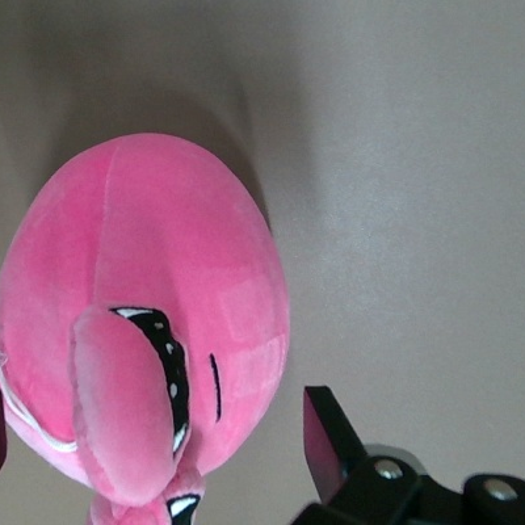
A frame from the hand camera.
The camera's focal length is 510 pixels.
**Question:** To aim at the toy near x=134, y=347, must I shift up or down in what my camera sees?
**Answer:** Up

